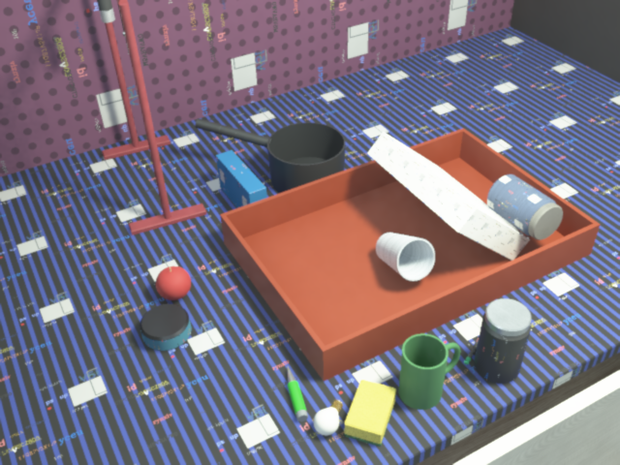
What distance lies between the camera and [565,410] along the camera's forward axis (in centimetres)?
91.4

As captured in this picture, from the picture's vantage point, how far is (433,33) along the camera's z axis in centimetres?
200.6

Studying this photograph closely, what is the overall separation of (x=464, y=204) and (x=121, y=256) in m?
0.674

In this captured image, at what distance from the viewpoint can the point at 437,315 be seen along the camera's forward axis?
1.188 m

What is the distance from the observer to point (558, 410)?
915mm

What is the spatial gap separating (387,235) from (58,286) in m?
0.631

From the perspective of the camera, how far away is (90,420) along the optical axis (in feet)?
3.554

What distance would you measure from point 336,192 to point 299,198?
9.0 centimetres

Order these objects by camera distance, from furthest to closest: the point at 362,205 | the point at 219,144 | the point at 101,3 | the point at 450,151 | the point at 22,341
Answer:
the point at 219,144
the point at 450,151
the point at 362,205
the point at 101,3
the point at 22,341

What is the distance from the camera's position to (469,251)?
135.5cm

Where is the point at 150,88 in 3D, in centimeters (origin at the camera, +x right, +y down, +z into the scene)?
(-38.3, -34.6, 166.2)

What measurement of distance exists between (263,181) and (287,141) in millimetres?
109

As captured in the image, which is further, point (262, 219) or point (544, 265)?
point (262, 219)

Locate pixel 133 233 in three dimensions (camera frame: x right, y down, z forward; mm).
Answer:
(-363, 3, 1422)

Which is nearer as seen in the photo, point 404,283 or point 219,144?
point 404,283

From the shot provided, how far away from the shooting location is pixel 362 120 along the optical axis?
1746 millimetres

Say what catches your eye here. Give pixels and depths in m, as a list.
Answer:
- marker [296, 397]: 1.084 m
- box [238, 180]: 1.413 m

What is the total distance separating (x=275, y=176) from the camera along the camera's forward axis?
59.05 inches
